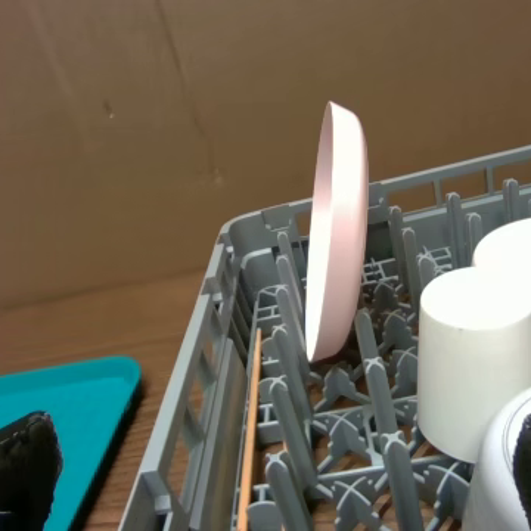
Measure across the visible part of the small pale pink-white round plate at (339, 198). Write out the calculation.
True size ≈ 14.9 cm
Edge pixels: (328, 356), (347, 110)
Apparent size = √((347 − 328)² + (356 − 110)²) = 247 px
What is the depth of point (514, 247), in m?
0.320
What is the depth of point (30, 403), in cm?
47.1
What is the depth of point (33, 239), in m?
0.660
